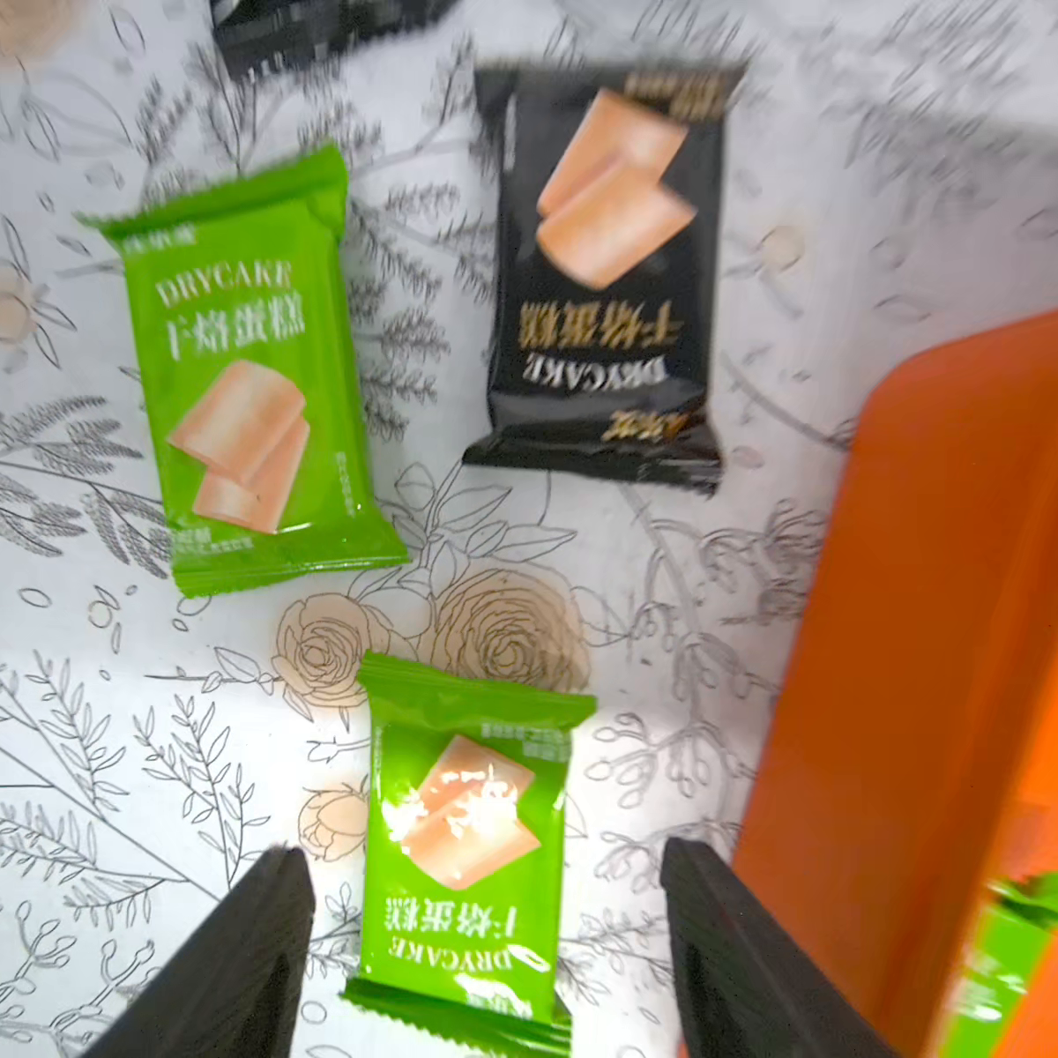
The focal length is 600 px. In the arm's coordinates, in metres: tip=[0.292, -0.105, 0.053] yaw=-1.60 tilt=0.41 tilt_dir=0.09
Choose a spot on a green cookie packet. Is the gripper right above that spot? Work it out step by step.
Green cookie packet: at (468, 740)
Where the gripper would land: (484, 774)
Offset right in the picture ≈ -0.003 m
Offset up in the picture ≈ 0.007 m
Picture right, in the arm's axes = (cos(yaw), sin(yaw)) = (cos(-1.60), sin(-1.60)) = (-0.029, -1.000)
Picture up, in the arm's axes = (-sin(yaw), cos(yaw)) = (1.000, -0.029)
Move = offset right × picture right + offset up × picture up = -0.003 × (-0.029, -1.000) + 0.007 × (1.000, -0.029) = (0.007, 0.003) m
New position = tip + move = (0.292, -0.105) + (0.007, 0.003) = (0.299, -0.102) m
Length of the move = √(0.007² + 0.003²) = 0.008 m
Lined up (within 0.02 m)? 0.008 < 0.02, so yes
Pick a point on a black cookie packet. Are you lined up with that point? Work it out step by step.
Black cookie packet: at (609, 137)
Where the gripper would land: (484, 774)
Offset right in the picture ≈ 0.025 m
Offset up in the picture ≈ 0.120 m
Picture right, in the arm's axes = (cos(yaw), sin(yaw)) = (cos(-1.60), sin(-1.60)) = (-0.029, -1.000)
Picture up, in the arm's axes = (-sin(yaw), cos(yaw)) = (1.000, -0.029)
Move = offset right × picture right + offset up × picture up = 0.025 × (-0.029, -1.000) + 0.120 × (1.000, -0.029) = (0.119, -0.028) m
New position = tip + move = (0.292, -0.105) + (0.119, -0.028) = (0.411, -0.133) m
Length of the move = √(0.119² + (-0.028)²) = 0.122 m
Lined up (within 0.02 m)? 0.122 ≥ 0.02, so no
